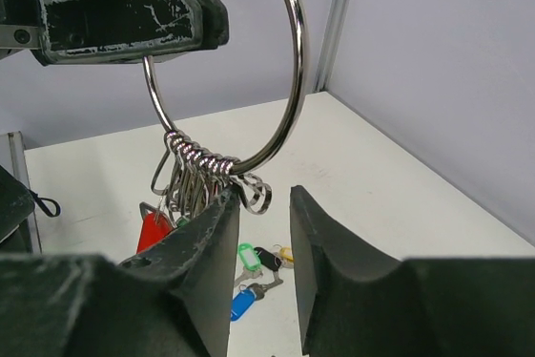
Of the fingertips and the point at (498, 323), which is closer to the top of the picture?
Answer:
The fingertips.
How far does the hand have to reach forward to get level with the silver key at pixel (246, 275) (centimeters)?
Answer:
Around 11.0 cm.
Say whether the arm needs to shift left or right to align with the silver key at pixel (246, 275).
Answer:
Left.
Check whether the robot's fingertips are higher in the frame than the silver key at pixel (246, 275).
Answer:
Yes.
